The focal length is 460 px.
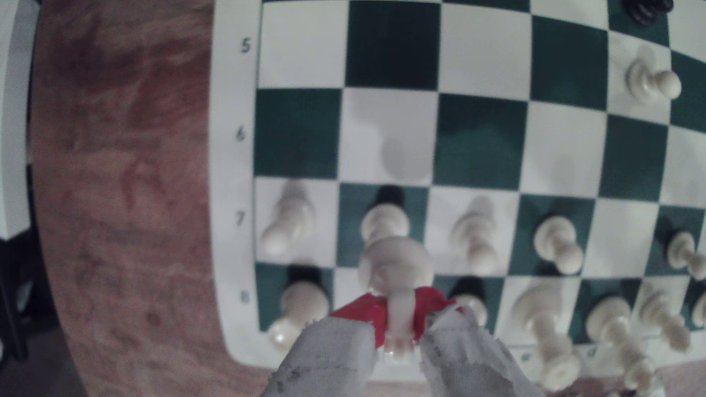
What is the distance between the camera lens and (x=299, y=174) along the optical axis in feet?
0.62

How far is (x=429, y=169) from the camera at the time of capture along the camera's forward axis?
0.606 ft

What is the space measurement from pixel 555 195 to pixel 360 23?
0.11 m

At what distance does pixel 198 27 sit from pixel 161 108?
4.2 cm

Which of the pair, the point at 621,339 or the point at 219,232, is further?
the point at 219,232

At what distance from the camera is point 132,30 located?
17.9cm

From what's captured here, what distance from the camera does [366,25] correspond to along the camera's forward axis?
171 mm

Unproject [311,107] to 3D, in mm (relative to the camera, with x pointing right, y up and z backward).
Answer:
(-25, 41, -182)

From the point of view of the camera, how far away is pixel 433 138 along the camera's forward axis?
0.18 meters

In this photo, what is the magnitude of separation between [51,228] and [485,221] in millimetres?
248

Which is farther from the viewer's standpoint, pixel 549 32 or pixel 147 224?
pixel 147 224

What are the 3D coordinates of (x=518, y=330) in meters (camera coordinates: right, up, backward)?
(0.067, -0.056, -0.192)

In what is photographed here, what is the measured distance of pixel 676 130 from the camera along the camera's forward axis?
167 millimetres

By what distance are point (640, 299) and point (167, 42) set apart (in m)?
0.27

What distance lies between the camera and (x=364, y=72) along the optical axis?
0.580 feet

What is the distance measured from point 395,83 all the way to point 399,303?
0.10m

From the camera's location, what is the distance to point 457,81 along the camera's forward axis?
17.4 cm

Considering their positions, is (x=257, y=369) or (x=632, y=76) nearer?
(x=632, y=76)

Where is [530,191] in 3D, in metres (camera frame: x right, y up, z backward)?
(0.068, 0.007, -0.183)

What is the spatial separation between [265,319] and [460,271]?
9.5cm

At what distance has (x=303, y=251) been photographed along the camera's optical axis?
19.9cm
